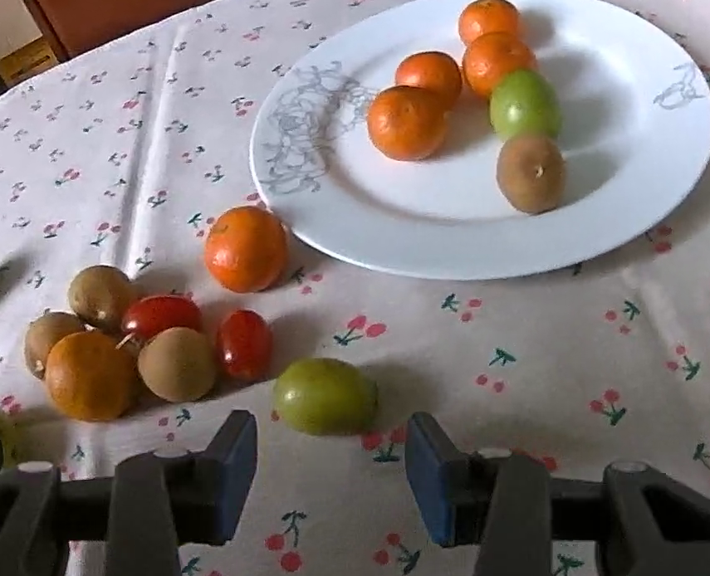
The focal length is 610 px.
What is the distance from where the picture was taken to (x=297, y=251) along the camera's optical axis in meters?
0.240

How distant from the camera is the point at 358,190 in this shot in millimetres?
246

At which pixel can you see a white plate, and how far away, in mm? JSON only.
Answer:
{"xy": [625, 122], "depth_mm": 234}

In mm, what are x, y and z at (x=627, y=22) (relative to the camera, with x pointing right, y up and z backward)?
(136, 129, -264)

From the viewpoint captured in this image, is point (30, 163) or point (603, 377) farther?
point (30, 163)

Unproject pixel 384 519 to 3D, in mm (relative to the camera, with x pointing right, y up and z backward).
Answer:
(9, -65, -165)

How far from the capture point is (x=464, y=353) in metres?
0.192

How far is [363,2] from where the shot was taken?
0.360 meters

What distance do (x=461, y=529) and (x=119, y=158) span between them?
29.2cm

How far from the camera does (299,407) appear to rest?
178 mm

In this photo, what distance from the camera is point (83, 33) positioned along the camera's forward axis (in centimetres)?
41.9

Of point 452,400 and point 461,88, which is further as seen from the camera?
point 461,88

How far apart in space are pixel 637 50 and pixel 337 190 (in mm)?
158

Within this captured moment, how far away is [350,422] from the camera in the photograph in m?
0.177

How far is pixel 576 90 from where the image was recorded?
0.255 meters

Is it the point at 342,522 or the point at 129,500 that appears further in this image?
the point at 342,522

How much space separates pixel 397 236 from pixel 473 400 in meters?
0.067

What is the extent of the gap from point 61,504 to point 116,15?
432mm

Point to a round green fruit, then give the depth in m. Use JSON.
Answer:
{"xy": [325, 394], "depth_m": 0.175}
